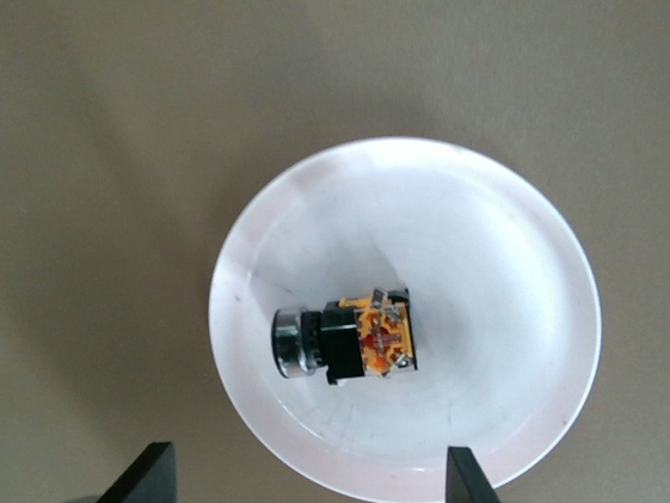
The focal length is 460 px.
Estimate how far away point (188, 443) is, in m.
0.279
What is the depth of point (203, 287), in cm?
25.0
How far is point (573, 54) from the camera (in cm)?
19.3
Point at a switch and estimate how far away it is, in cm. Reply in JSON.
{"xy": [345, 337], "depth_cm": 21.1}
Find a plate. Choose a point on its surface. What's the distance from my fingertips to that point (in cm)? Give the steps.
Where the fingertips would meet: pixel (315, 456), depth: about 16.4 cm
Plate: pixel (499, 240), depth: about 21.2 cm
Forward = object depth - fingertip depth = 21.2 - 16.4 = 4.8 cm
Right of the fingertips: about 8.1 cm
Down from the fingertips: about -8.2 cm
Distance = sqrt(forward^2 + right^2 + down^2) = sqrt(4.8^2 + 8.1^2 + (-8.2)^2) = 12.5 cm
